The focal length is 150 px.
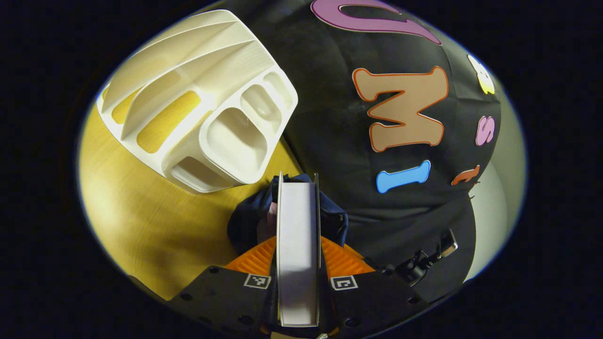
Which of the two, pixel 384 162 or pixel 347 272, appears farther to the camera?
pixel 384 162

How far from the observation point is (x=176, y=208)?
187 mm

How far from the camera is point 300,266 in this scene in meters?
0.091

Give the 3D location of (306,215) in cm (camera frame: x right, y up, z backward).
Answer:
(0.5, -4.1, -11.9)

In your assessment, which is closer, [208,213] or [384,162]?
[208,213]

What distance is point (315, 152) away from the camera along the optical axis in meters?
0.576

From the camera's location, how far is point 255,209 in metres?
0.287

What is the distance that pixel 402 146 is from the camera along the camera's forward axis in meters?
0.454

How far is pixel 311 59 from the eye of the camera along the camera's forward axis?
28.6 centimetres

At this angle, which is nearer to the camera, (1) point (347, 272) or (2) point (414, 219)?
(1) point (347, 272)

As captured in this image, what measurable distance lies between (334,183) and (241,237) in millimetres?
532

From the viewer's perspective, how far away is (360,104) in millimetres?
371

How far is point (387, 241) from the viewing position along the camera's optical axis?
2.386 feet

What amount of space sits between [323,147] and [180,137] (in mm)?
457

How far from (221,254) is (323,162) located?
0.513m

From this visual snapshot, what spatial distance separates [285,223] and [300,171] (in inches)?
22.48

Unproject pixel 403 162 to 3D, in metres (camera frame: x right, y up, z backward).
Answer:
(0.417, 0.046, -0.515)
